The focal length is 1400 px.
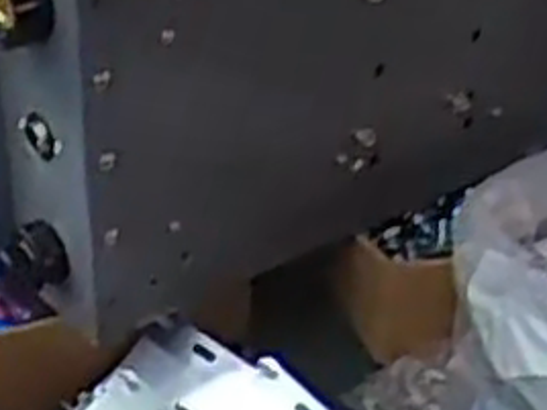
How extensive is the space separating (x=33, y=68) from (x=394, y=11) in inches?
7.18

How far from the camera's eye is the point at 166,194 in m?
0.643

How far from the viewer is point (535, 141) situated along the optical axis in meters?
0.796

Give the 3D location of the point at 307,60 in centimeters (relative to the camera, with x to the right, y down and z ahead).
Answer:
(1.6, -6.9, 66.7)

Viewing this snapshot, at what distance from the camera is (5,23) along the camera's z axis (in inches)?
23.22

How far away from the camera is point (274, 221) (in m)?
0.700

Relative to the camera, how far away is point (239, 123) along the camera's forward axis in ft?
2.172

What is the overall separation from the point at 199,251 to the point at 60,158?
3.51 inches

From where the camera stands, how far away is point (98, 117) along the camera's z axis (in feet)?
1.956

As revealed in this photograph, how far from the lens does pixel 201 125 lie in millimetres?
645

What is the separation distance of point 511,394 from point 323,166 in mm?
157

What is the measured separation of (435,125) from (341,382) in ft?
0.474

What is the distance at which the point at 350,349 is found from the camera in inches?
28.95

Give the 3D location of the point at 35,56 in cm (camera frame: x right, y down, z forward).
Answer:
(-10.1, -6.3, 59.8)

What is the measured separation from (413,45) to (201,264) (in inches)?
6.01

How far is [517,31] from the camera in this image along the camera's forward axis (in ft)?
2.446

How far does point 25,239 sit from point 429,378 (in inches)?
8.81

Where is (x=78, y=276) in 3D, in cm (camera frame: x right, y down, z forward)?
(-9.1, 3.3, 65.4)

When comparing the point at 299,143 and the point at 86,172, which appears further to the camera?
the point at 299,143
